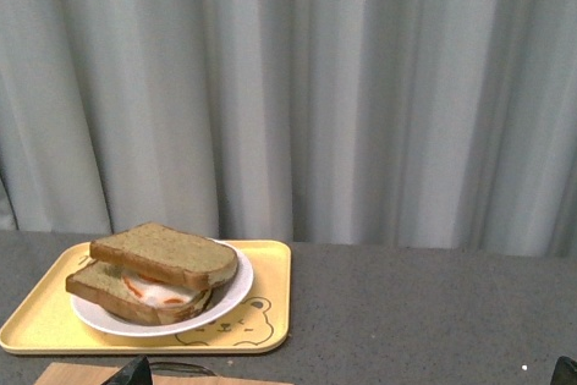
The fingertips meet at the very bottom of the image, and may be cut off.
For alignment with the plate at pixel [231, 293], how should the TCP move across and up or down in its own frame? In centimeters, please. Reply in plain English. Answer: The in-plane displacement from the gripper axis to the plate at pixel [231, 293] amounts to 8.6 centimeters to the left and 23.1 centimeters down.
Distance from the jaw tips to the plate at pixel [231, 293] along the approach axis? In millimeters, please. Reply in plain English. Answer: The along-axis distance from the fingertips to the plate at pixel [231, 293] works out to 370 millimeters.
